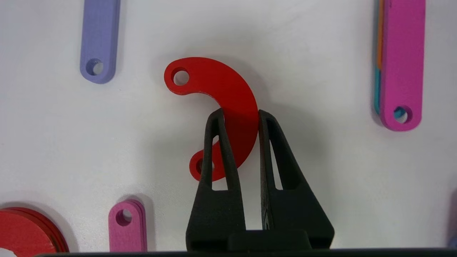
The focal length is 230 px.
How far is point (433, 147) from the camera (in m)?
0.13
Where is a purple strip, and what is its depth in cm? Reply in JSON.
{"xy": [99, 39], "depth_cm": 13.2}
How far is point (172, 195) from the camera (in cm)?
13.1
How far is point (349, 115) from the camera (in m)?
0.13
